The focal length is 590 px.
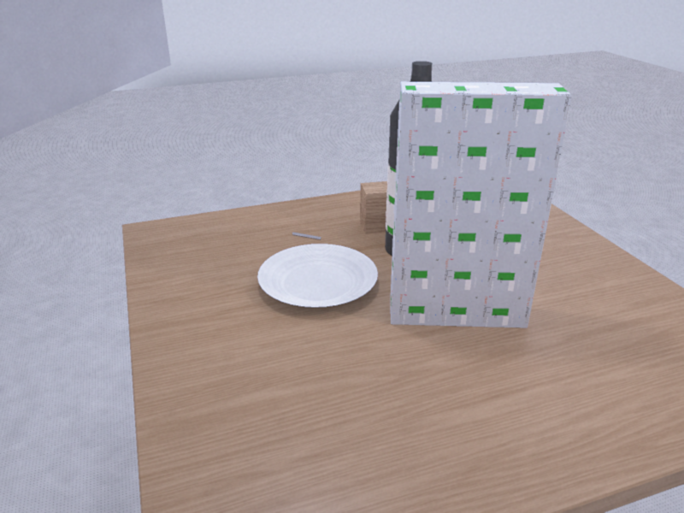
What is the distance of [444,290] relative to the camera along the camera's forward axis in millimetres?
801

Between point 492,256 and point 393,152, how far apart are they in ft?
0.80

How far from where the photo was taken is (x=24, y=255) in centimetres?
251.4

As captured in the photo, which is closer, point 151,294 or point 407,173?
point 407,173

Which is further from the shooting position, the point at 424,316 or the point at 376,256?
the point at 376,256

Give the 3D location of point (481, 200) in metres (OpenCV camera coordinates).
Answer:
(0.173, -0.069, 0.733)

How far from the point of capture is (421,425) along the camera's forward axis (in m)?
0.67

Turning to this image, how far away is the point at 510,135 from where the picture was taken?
0.69 metres

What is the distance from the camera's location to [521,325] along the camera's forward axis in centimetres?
82.4

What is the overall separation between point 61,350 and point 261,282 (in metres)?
1.37

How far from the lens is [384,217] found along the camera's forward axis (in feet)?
3.48

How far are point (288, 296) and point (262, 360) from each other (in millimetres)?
138

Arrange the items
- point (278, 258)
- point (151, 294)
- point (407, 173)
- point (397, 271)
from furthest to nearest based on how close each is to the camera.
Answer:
point (278, 258), point (151, 294), point (397, 271), point (407, 173)

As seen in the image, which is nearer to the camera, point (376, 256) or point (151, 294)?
point (151, 294)

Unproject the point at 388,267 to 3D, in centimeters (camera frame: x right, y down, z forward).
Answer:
(7.6, 1.8, 97.0)

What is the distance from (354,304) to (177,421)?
31.1cm

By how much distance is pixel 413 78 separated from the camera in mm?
872

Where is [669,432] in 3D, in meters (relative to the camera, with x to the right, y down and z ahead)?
(0.364, 0.196, 0.660)

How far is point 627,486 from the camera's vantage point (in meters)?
0.60

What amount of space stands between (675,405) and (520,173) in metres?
0.33

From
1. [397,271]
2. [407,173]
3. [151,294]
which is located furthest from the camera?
[151,294]

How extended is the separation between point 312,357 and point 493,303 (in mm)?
257

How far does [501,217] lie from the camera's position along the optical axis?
74.3 centimetres
